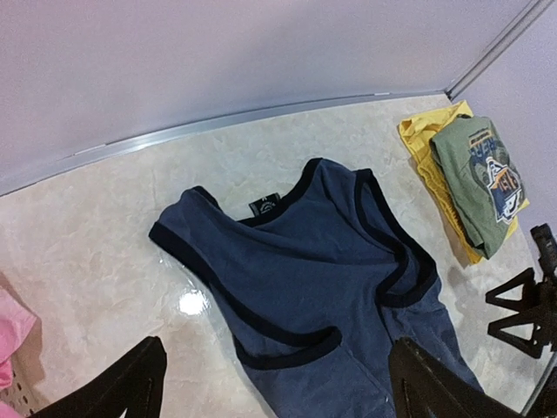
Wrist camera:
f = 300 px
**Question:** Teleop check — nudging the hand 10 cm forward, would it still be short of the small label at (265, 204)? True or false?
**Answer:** True

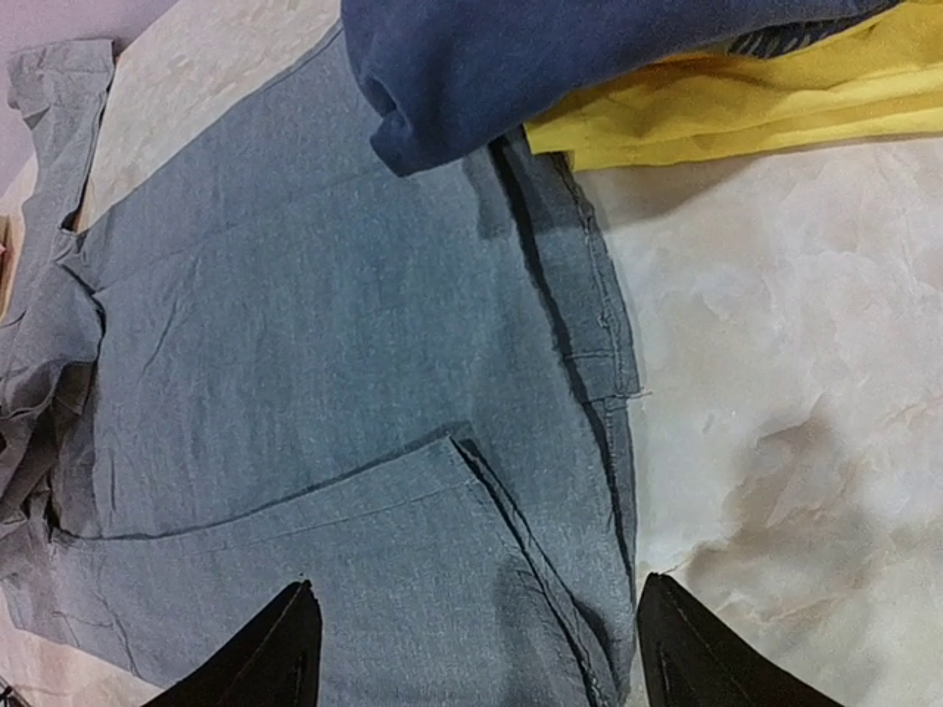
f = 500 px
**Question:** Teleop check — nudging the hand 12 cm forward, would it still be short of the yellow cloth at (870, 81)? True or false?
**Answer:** False

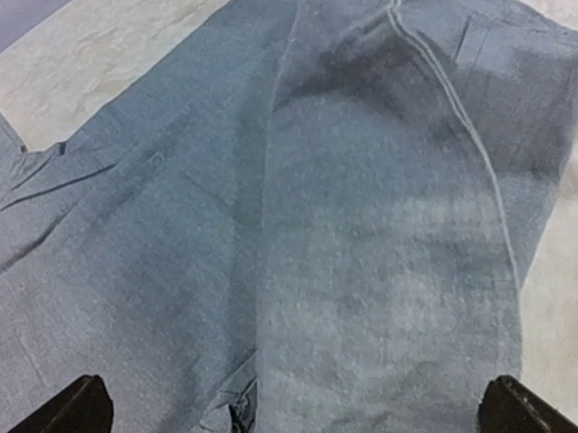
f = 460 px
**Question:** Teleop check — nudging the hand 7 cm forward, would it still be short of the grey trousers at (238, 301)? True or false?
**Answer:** True

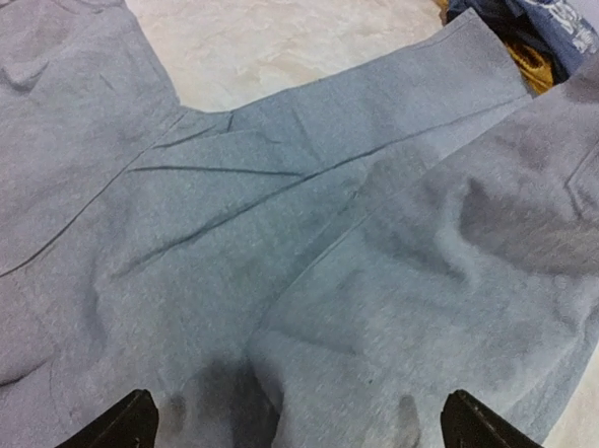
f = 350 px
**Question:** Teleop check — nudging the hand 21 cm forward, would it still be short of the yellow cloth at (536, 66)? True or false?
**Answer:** True

